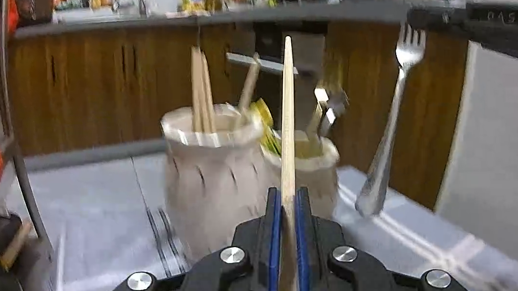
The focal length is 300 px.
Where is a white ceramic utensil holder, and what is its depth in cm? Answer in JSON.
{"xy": [217, 178], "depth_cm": 21.7}
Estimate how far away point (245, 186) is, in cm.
23.1
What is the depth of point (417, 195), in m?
0.567
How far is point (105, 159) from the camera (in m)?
1.468
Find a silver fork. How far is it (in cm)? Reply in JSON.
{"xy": [410, 48], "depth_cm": 22.0}
